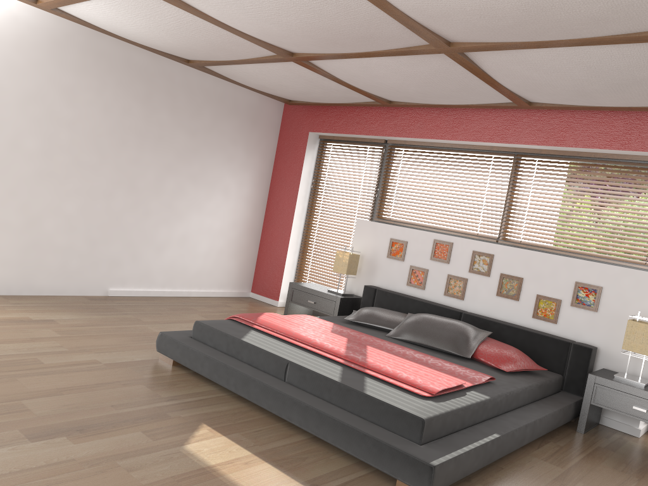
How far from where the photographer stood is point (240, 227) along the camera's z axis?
671 centimetres

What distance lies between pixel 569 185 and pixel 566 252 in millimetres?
582

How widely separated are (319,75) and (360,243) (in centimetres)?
180

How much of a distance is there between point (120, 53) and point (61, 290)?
228cm

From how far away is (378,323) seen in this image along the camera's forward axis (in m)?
4.69

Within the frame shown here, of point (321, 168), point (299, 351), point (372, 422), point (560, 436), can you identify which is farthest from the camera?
point (321, 168)

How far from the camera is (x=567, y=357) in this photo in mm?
4283

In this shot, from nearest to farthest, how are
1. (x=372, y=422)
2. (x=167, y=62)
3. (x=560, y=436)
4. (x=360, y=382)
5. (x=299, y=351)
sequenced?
(x=372, y=422) < (x=360, y=382) < (x=299, y=351) < (x=560, y=436) < (x=167, y=62)

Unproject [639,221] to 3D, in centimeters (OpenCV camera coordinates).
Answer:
(251, -17, 446)

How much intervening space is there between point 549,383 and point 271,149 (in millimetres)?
4214

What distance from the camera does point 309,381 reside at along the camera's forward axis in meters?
3.15

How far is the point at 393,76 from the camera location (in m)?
4.34

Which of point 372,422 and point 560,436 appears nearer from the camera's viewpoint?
point 372,422

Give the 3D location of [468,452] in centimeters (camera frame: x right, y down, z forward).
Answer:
(70, 102, 272)

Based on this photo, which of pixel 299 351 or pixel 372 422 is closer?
pixel 372 422

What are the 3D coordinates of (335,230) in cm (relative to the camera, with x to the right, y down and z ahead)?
(13, -14, 646)

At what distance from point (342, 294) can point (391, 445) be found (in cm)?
299

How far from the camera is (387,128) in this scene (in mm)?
5872

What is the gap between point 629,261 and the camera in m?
4.48

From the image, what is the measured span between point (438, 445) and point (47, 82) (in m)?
4.30

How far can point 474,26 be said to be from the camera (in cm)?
306

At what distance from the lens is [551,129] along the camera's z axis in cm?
478

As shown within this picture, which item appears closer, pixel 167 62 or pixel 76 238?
pixel 76 238
